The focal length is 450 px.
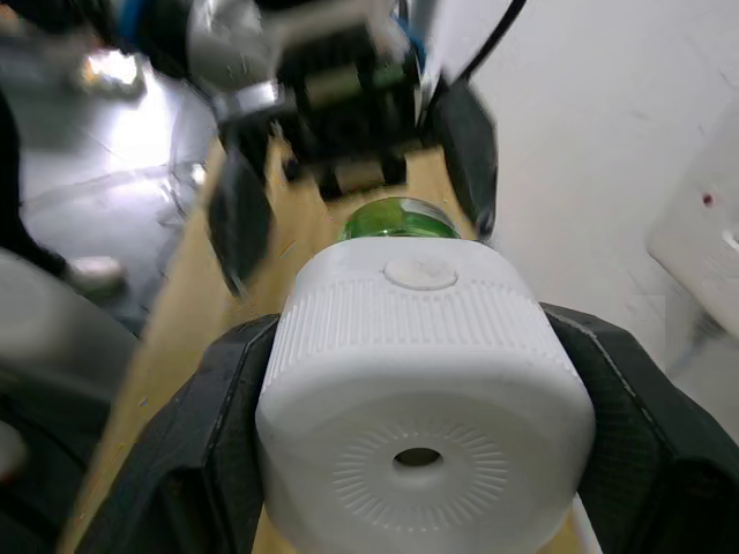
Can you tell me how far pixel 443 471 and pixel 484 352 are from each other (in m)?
0.023

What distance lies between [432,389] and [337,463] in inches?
0.80

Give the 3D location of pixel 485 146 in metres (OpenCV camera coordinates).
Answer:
(0.036, -0.042, 0.143)

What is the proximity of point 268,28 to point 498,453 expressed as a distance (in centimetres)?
14.9

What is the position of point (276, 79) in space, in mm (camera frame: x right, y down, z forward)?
(-34, -70, 159)

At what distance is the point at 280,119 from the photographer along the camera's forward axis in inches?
6.74

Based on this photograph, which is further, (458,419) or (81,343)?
(81,343)

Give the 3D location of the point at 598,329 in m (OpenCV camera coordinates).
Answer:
(0.038, 0.009, 0.076)

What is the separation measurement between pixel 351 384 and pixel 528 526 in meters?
0.044

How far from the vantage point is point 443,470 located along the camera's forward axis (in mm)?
73

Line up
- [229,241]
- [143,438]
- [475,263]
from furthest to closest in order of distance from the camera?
1. [229,241]
2. [475,263]
3. [143,438]

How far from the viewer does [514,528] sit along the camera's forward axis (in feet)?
0.260

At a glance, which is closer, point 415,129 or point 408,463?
point 408,463

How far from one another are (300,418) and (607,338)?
5.1cm

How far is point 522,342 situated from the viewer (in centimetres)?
6.7

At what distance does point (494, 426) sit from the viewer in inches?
2.65

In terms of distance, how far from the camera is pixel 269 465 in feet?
0.238

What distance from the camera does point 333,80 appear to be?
6.14 inches

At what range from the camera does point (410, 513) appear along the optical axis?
78mm

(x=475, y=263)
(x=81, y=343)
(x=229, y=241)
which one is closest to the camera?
(x=475, y=263)

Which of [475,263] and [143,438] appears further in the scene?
[475,263]

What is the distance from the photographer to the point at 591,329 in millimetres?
76

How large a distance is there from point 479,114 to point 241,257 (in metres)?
0.093
